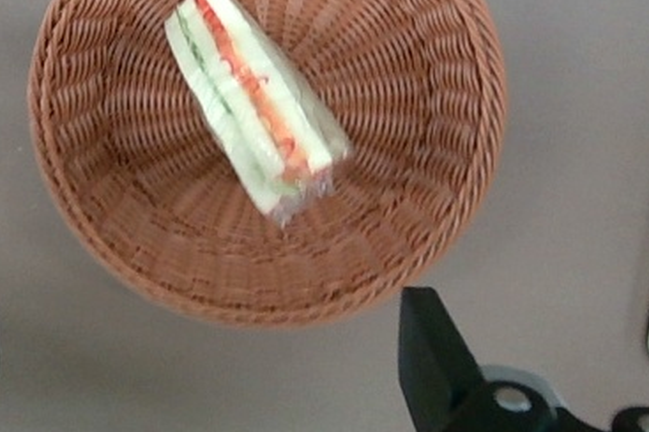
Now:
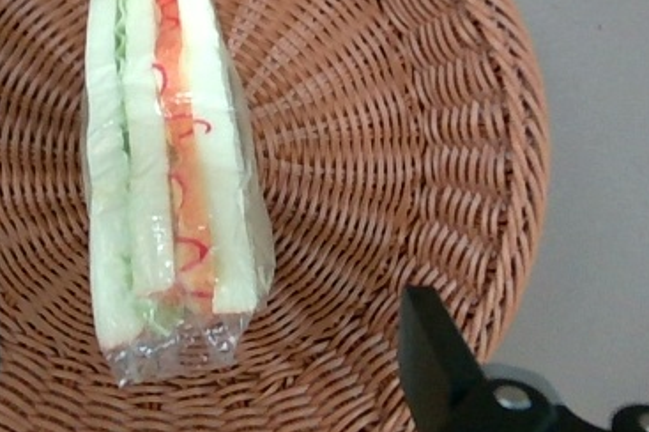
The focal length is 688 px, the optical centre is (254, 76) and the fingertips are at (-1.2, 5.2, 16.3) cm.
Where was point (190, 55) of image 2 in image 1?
[238, 43]
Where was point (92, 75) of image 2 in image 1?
[190, 79]
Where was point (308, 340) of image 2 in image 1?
[399, 171]
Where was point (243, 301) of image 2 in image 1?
[325, 160]
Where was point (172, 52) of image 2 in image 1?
[227, 46]
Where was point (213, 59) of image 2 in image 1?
[251, 39]
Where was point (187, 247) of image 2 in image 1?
[283, 147]
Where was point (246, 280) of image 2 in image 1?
[322, 149]
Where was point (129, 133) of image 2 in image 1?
[227, 102]
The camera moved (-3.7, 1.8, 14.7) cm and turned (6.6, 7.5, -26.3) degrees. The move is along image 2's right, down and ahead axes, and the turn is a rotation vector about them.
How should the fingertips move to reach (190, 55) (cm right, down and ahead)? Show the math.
Match in image 1: (238, 43)
Lens distortion: small
With the camera's turn undone = (238, 43) rotated by (-6.6, -7.5, 26.3) degrees = (149, 96)
Disparity in x = 149 − 190 = -41 px
Pixels from centre = 149 − 254 = -105 px
Depth = (focal length × move right − pixels from centre × move ahead) ÷ disparity = (688 × (-3.7) − (-105) × 14.7) ÷ (-41) = (-2545.6 − (-1543.5)) ÷ (-41) = -1002.1 ÷ (-41) = 24.4 cm
Right of the camera = (x − centre x) × depth ÷ focal length = (190 − 254) × 24.4 ÷ 688 = -2.3 cm
Down from the camera = (y − centre y) × depth ÷ focal length = (55 − 76) × 24.4 ÷ 688 = -0.7 cm
From the fingertips = (right, down, depth) − fingertips = (-2.3, -0.7, 24.4) − (-1.2, 5.2, 16.3) = (-1.1, -5.9, 8.1) cm
Between the fingers? no
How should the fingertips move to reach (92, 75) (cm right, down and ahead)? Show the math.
Match in image 1: (190, 79)
Lens distortion: small
With the camera's turn undone = (190, 79) rotated by (-6.6, -7.5, 26.3) degrees = (87, 107)
Disparity in y = 107 − 75 = 32 px
Pixels from centre = 107 − 76 = 31 px
Depth = (focal length × move down − pixels from centre × move ahead) ÷ disparity = (688 × 1.8 − 31 × 14.7) ÷ 32 = (1238.4 − 455.7) ÷ 32 = 782.7 ÷ 32 = 24.5 cm
Right of the camera = (x − centre x) × depth ÷ focal length = (92 − 254) × 24.5 ÷ 688 = -5.8 cm
Down from the camera = (y − centre y) × depth ÷ focal length = (75 − 76) × 24.5 ÷ 688 = 0.0 cm
From the fingertips = (right, down, depth) − fingertips = (-5.8, 0.0, 24.5) − (-1.2, 5.2, 16.3) = (-4.6, -5.2, 8.2) cm
Between the fingers? no
